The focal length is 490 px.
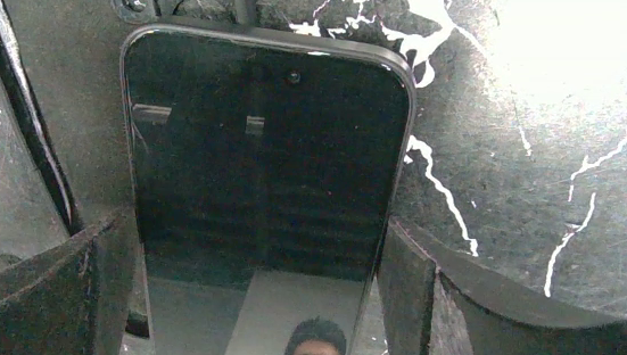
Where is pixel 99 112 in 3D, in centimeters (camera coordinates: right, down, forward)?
(-6.6, -2.0, 14.8)

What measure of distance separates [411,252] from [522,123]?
4.9 cm

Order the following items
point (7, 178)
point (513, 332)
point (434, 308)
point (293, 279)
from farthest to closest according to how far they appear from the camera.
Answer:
point (7, 178)
point (293, 279)
point (434, 308)
point (513, 332)

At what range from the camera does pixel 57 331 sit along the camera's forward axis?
0.292ft

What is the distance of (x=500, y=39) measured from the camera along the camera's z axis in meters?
0.121

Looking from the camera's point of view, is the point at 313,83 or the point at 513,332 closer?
the point at 513,332

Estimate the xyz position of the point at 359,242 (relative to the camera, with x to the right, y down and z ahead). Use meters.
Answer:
(0.012, 0.018, 0.136)

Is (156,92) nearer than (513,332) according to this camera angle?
No

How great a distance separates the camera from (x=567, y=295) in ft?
0.532

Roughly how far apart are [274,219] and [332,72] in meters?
0.045

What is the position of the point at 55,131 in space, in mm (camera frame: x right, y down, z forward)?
(-84, -15, 154)

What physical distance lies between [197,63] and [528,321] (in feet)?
0.280

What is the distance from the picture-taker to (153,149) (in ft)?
0.417

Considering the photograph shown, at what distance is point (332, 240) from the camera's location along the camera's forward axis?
13.7cm

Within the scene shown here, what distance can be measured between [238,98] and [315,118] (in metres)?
0.019

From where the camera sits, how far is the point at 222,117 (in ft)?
0.393

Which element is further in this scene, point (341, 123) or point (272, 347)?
point (272, 347)

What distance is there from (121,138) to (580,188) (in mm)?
136

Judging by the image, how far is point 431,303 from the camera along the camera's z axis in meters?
0.099

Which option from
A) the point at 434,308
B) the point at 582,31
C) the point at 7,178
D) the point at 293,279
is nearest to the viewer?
the point at 434,308

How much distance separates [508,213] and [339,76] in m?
0.071

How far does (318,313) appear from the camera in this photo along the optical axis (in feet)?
0.504

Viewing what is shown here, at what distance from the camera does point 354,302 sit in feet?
0.490
